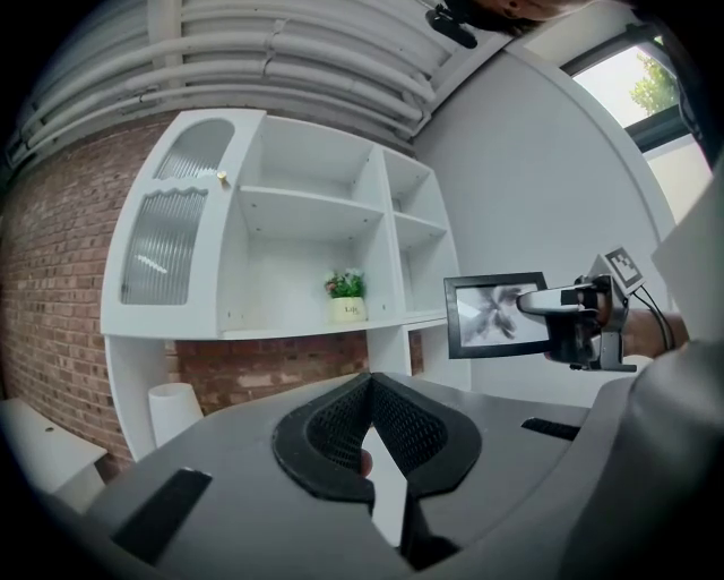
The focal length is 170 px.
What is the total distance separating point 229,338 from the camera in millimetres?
259

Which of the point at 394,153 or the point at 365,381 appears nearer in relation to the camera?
the point at 365,381

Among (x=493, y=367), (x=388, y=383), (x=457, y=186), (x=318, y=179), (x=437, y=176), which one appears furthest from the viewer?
(x=437, y=176)

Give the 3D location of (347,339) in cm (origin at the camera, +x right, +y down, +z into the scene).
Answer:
(-7.6, 20.1, 67.3)

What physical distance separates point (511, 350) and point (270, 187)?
2.735 ft

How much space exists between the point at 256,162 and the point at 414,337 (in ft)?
3.032

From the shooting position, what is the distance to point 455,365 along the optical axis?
0.575 meters

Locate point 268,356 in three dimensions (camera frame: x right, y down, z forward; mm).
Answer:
(-346, 236, 535)

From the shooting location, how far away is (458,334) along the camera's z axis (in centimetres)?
20.8

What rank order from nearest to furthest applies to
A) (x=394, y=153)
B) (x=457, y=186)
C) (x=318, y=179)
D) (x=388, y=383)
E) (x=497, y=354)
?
1. (x=388, y=383)
2. (x=497, y=354)
3. (x=394, y=153)
4. (x=318, y=179)
5. (x=457, y=186)

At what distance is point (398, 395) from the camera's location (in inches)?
3.11

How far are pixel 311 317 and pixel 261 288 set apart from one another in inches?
7.58

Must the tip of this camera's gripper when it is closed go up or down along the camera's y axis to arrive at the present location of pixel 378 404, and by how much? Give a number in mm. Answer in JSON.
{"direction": "down", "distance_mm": 18}

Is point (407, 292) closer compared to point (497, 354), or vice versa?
point (497, 354)

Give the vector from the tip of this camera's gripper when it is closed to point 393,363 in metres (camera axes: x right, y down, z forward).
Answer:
(0.068, 0.159, 0.359)

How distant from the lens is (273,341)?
0.552 m

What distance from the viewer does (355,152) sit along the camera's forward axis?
1.807ft

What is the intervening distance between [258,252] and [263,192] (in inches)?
9.77

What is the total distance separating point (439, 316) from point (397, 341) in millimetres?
158

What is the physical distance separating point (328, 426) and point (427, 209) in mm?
806

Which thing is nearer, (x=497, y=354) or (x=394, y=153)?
(x=497, y=354)

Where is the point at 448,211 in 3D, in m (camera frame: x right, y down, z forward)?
(0.516, -0.495, 0.965)

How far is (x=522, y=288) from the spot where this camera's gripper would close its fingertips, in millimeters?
227

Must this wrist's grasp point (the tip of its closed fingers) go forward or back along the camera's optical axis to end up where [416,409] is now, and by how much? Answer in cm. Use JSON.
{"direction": "back", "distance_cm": 4.3}

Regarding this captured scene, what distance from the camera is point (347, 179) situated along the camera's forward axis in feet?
2.258

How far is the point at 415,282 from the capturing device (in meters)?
0.773

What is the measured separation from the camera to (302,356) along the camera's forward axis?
0.587m
